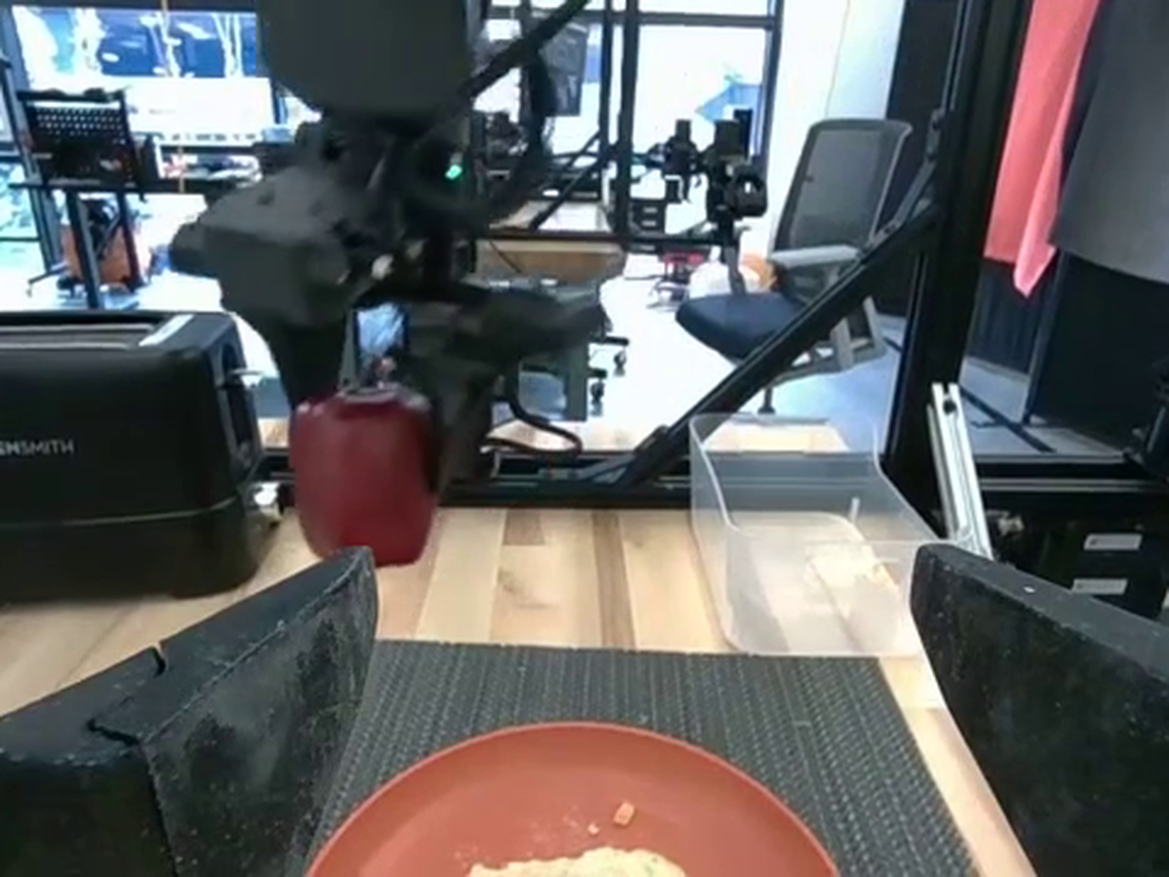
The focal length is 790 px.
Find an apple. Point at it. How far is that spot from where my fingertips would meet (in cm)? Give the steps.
Where the fingertips would meet: at (648, 584), depth ≈ 11.0 cm
Apple: at (366, 476), depth ≈ 32.8 cm
Forward = object depth - fingertip depth = 32.8 - 11.0 = 21.8 cm
Right of the fingertips ≈ -9.7 cm
Down from the fingertips ≈ -0.7 cm
Straight-line distance = sqrt(forward^2 + right^2 + down^2) = sqrt(21.8^2 + (-9.7)^2 + (-0.7)^2) = 23.9 cm
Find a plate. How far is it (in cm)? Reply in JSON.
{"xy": [593, 817], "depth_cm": 33.6}
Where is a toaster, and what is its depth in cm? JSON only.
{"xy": [32, 451], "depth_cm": 45.0}
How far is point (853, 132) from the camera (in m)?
2.492
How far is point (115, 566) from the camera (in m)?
0.483
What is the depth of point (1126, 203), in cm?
264.2
